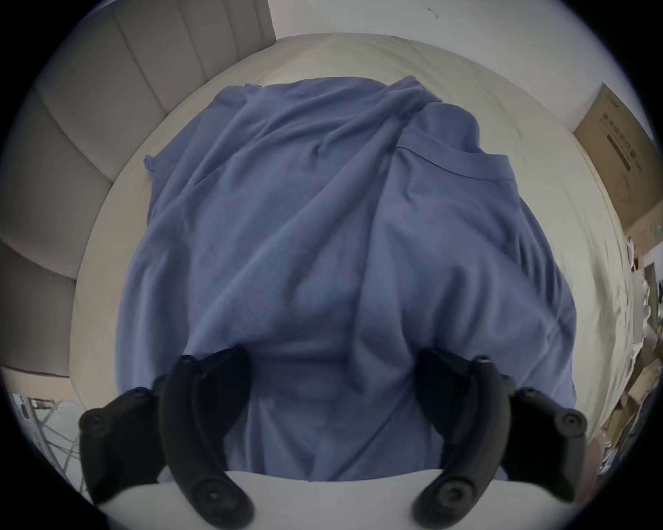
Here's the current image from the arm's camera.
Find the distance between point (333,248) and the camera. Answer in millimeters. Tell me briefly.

The depth of point (333,248) is 92 mm.

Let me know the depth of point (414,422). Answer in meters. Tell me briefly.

The depth of point (414,422) is 0.07 m.

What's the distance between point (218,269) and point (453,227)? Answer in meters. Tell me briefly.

As the crow flies, point (218,269) to point (453,227) is 0.12 m.

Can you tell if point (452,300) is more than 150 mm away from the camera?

no

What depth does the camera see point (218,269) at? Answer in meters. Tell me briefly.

Point (218,269) has a depth from the camera of 0.09 m.

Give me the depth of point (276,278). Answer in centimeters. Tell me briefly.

Looking through the camera, point (276,278) is about 8 cm away.

